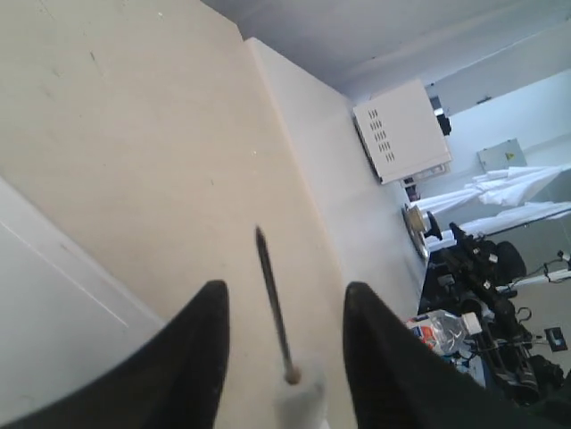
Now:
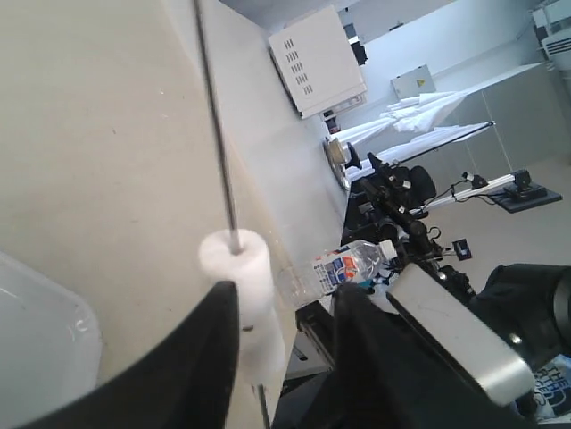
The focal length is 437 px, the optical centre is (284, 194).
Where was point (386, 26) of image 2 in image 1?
[474, 100]
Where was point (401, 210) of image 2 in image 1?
[486, 285]
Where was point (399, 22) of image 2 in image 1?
[487, 96]
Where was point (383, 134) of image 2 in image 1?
[467, 205]
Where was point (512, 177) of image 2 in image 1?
out of view
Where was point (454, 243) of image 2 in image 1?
[546, 331]
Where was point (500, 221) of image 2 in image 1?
out of view
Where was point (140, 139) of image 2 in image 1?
[235, 193]
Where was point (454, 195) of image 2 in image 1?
[547, 274]
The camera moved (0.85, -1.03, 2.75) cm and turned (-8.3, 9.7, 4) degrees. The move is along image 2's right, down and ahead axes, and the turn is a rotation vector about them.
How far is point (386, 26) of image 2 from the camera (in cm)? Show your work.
Match in image 1: (474, 100)
Lens distortion: small
With the camera's turn undone = (474, 100) rotated by (8.3, -9.7, -4) degrees = (389, 28)
Disparity in x = 389 − 386 = 3 px, too small to triangulate
Depth by eye ≈ 426.9 cm
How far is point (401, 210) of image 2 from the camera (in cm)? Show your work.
Match in image 1: (486, 285)
Lens distortion: small
With the camera's turn undone = (486, 285) rotated by (8.3, -9.7, -4) degrees = (403, 206)
Disparity in y = 206 − 210 = -4 px, too small to triangulate
Depth by eye ≈ 143.8 cm
